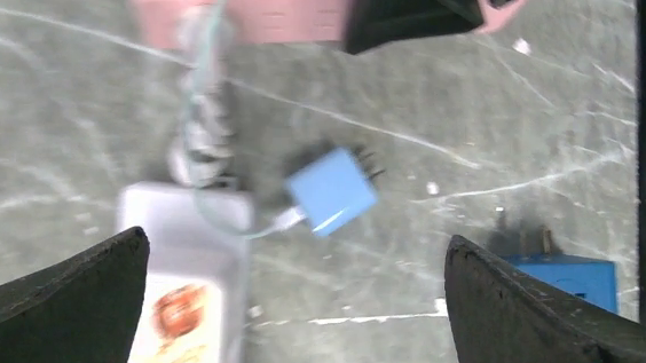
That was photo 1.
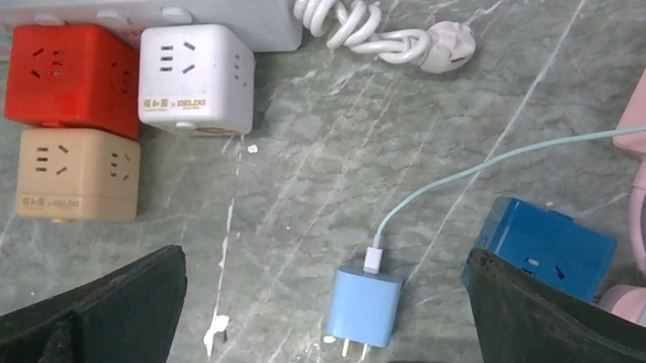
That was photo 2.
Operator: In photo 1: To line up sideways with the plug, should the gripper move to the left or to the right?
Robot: Right
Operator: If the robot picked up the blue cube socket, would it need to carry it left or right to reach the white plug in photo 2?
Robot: Left
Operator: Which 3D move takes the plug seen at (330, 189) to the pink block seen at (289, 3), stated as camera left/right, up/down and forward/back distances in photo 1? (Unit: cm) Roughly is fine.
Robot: 2 cm to the left, 9 cm up, 5 cm back
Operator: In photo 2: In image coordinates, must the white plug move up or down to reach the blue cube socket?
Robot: Down
